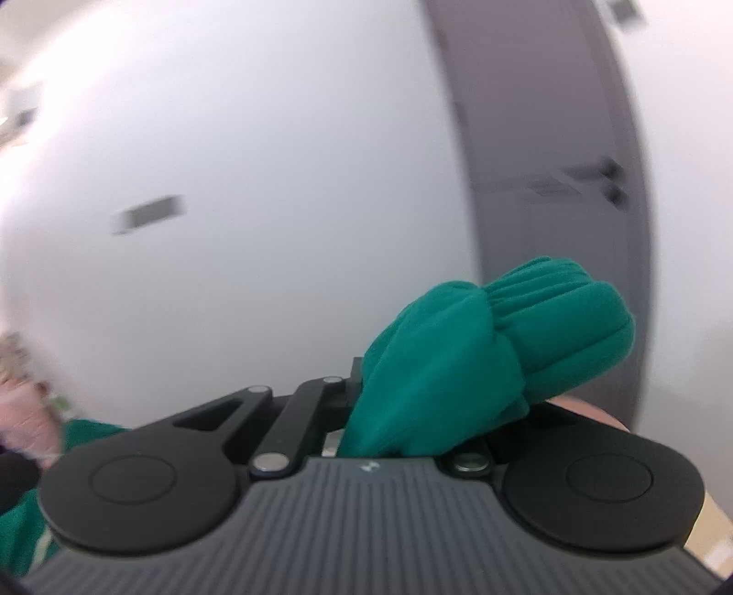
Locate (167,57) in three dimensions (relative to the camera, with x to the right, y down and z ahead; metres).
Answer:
(-0.921, -1.032, 1.058)

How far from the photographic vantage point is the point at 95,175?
1089 millimetres

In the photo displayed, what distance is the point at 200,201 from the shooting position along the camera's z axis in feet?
4.034

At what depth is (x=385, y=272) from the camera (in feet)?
4.654

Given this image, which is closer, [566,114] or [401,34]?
[566,114]

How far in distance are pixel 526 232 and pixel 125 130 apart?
5.691 feet

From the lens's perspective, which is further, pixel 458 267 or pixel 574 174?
pixel 458 267

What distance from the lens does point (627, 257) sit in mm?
703

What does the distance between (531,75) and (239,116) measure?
1120mm

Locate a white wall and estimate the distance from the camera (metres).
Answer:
[252,160], 1.247 metres

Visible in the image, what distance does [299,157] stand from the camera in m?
1.281

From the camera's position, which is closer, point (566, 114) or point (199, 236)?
point (566, 114)

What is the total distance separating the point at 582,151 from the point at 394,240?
2.730 feet

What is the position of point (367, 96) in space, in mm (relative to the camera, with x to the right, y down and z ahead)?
(-16, -809, 1287)

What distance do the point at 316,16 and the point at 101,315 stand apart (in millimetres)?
1684

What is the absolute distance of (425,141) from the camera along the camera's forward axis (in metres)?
1.362

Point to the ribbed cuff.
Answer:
[549,316]

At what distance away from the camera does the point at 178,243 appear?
123.4cm

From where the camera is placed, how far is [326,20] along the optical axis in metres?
1.180
